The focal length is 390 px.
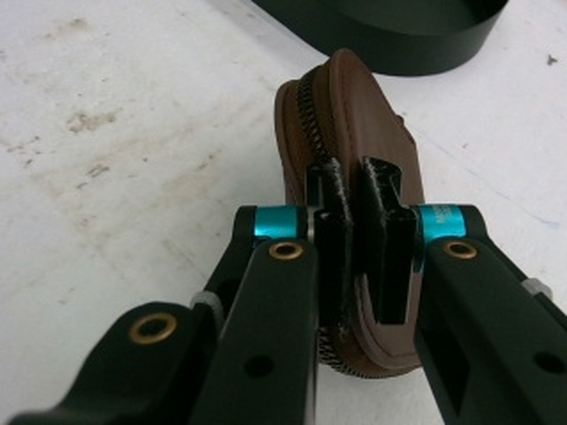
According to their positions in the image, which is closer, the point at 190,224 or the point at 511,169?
the point at 190,224

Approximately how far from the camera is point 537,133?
21.1 centimetres

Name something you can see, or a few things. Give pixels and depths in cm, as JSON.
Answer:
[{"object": "brown leather zip pouch", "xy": [351, 115], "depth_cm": 11.5}]

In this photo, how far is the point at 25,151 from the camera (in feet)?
0.616

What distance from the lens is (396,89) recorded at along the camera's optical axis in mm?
222

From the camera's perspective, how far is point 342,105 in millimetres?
116

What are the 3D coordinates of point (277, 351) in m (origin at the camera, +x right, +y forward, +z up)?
(-0.001, 0.053, -0.019)

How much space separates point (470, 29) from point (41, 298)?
24.4cm

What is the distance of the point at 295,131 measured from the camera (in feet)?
0.408

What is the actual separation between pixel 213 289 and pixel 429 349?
1.77 inches

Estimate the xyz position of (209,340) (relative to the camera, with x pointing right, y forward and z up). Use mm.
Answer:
(-12, 66, -22)

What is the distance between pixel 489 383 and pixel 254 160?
0.155 metres

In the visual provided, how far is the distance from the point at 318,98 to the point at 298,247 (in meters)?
0.062

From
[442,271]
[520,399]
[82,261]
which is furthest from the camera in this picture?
[82,261]

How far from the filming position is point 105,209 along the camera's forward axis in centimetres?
17.5

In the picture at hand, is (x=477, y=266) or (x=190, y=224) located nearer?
(x=477, y=266)

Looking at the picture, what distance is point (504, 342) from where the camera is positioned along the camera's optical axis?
0.167 feet

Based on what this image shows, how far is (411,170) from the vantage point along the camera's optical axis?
163 mm
